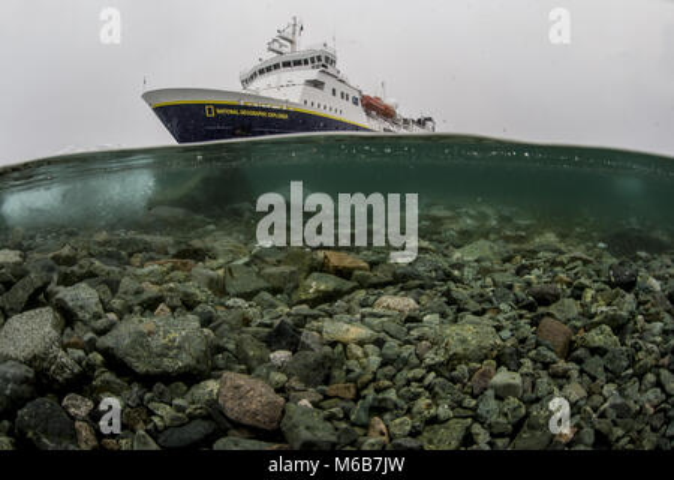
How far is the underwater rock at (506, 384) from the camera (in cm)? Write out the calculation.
Edge pixels: (489, 384), (522, 384)
Physical size ≈ 22.9 cm
Apparent size = 522 − 489 = 33 px
Focal length ≈ 400 px
Distance = focal length × physical size / apparent size = 400 × 22.9 / 33 = 277.6 cm
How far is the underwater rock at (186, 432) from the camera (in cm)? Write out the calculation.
Edge pixels: (157, 441), (216, 427)
Physical size ≈ 38.0 cm
Apparent size = √((216 − 157)² + (441 − 427)²) = 61 px
Distance = focal length × physical size / apparent size = 400 × 38.0 / 61 = 249.2 cm
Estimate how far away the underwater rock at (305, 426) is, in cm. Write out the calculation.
Edge pixels: (281, 429), (335, 429)
Physical size ≈ 32.8 cm
Apparent size = 335 − 281 = 54 px
Distance = focal length × physical size / apparent size = 400 × 32.8 / 54 = 243.0 cm
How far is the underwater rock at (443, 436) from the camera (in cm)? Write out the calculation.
Edge pixels: (421, 434), (466, 433)
Physical size ≈ 28.2 cm
Apparent size = √((466 − 421)² + (434 − 433)²) = 45 px
Distance = focal length × physical size / apparent size = 400 × 28.2 / 45 = 250.7 cm
